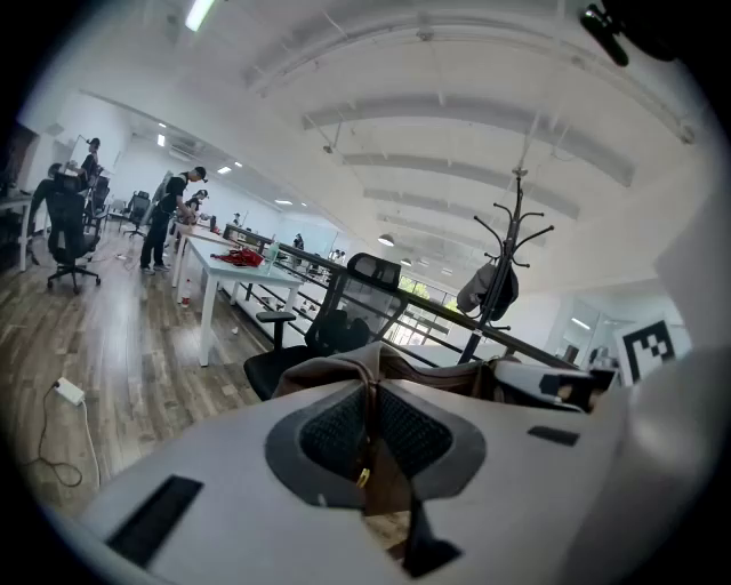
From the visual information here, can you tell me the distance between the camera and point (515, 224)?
0.629 meters

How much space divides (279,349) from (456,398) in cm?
101.9

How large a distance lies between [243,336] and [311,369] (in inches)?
73.75

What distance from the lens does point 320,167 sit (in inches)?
139.54

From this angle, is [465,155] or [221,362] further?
[465,155]

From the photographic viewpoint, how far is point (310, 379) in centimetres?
11.3

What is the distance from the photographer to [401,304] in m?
0.945

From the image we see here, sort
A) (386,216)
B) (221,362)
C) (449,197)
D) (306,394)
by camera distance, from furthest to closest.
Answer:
(386,216) > (449,197) > (221,362) > (306,394)

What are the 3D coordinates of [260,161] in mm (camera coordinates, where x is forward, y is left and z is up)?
(2515, 2039, 2517)

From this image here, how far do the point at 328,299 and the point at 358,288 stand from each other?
0.675 feet

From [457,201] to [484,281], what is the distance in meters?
4.036

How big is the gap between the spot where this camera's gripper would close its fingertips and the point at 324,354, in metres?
0.975

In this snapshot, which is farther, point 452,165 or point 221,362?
point 452,165

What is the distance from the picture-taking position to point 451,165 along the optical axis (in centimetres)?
274.8

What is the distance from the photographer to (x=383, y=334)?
92.5 cm

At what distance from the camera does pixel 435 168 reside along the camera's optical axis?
2936mm

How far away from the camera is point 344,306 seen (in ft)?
3.415

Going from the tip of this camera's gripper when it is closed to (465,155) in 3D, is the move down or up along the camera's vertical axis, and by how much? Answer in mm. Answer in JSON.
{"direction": "up", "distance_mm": 2505}

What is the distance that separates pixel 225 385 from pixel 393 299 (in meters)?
1.244

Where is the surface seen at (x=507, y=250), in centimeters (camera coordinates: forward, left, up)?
(64.1, -63.6, 18.9)

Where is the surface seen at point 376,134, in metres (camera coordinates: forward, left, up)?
(2.611, -0.174, 3.046)

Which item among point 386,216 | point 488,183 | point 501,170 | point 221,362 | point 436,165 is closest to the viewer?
point 221,362

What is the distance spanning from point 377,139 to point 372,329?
12.285 feet

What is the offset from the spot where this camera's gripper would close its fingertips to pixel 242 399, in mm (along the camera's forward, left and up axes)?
(742, 804, -631)

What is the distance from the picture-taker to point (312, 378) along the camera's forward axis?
0.113m

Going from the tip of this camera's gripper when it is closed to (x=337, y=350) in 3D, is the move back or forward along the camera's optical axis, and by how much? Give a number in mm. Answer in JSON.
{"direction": "forward", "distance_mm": 862}

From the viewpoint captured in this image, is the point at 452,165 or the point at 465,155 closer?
the point at 465,155
